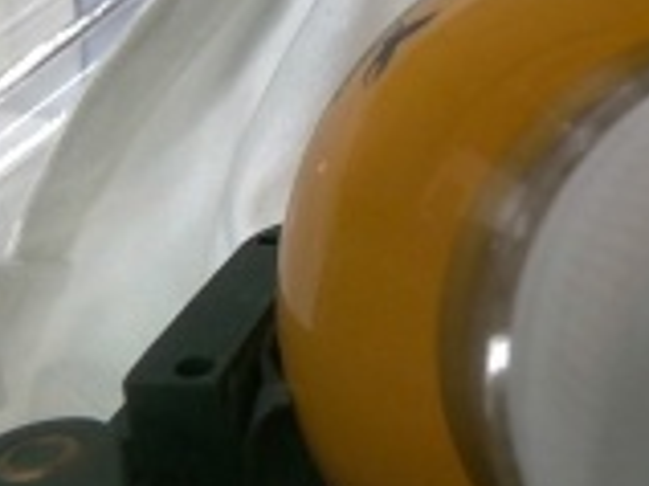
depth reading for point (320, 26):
18.1 centimeters
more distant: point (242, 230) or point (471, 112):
point (242, 230)
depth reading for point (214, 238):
22.7 centimeters
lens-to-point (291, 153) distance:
18.4 centimeters
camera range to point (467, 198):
7.6 centimeters
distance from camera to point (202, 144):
22.5 centimeters
